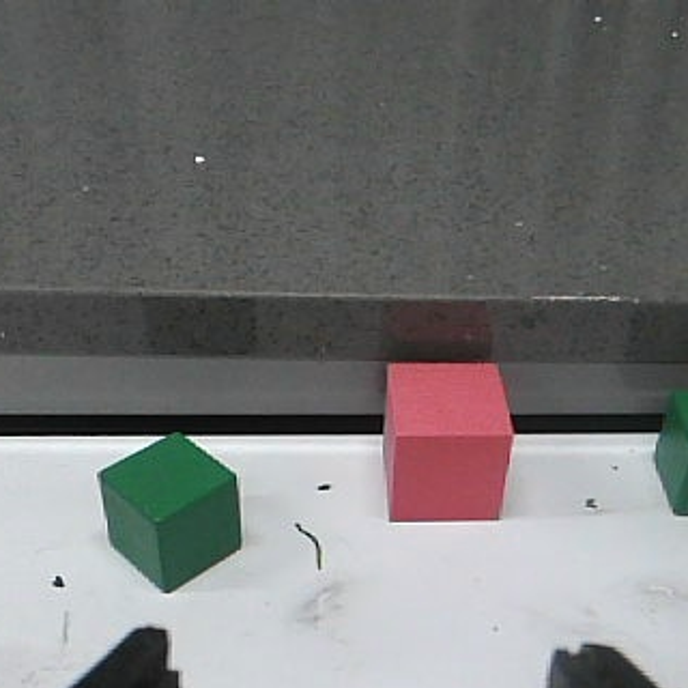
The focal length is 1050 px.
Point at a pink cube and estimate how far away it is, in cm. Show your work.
Location: (448, 431)
Opposite edges: (449, 364), (449, 519)
Size in the image = 519 - 364 = 155 px
Physical size ≈ 8.1 cm
Depth = focal length × physical size / size in the image = 1050 × 8.1 / 155 = 54.9 cm
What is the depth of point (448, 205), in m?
0.617
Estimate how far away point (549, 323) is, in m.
0.557
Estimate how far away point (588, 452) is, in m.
0.600
